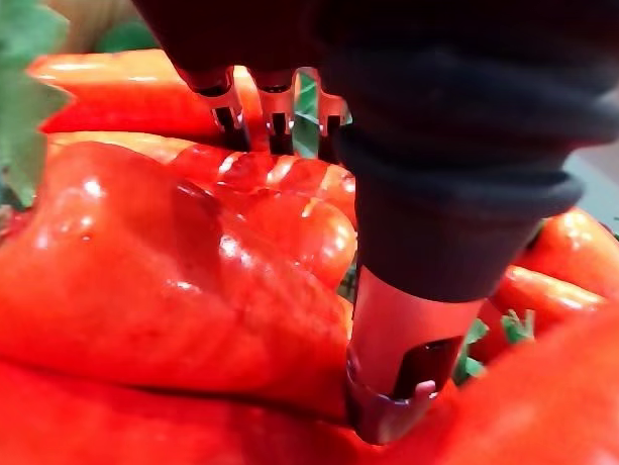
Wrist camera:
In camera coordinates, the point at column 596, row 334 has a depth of 7 centimetres.
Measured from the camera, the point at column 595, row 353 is 6 centimetres away.
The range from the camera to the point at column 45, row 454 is 6 centimetres.
